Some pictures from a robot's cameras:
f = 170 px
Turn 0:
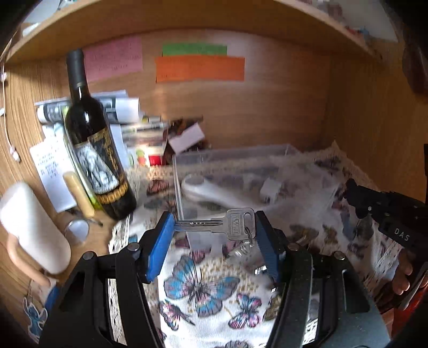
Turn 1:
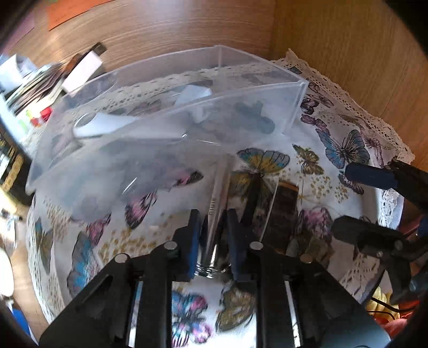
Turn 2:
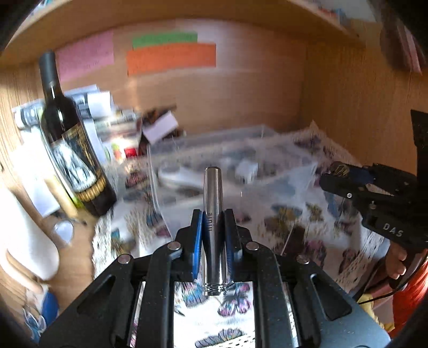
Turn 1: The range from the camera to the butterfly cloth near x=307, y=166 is 6.3 in.
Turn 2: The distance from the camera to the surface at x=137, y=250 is 7.5 in.
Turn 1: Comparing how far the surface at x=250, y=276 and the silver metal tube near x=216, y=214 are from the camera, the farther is the silver metal tube near x=216, y=214.
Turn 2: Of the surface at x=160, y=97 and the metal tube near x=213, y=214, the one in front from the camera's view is the metal tube near x=213, y=214.
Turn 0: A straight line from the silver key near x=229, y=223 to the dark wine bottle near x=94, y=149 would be 7.8 in long.
